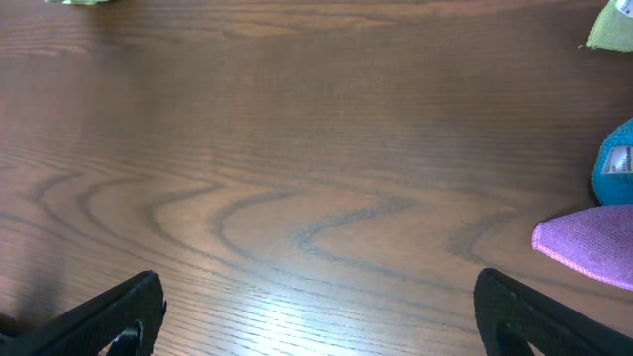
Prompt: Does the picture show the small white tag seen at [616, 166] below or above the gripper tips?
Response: In the picture, the small white tag seen at [616, 166] is above the gripper tips.

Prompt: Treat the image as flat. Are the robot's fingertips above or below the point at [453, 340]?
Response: The robot's fingertips appear above the point at [453, 340] in the image.

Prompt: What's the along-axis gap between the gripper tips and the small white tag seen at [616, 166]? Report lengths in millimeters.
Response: Still 141 millimeters.

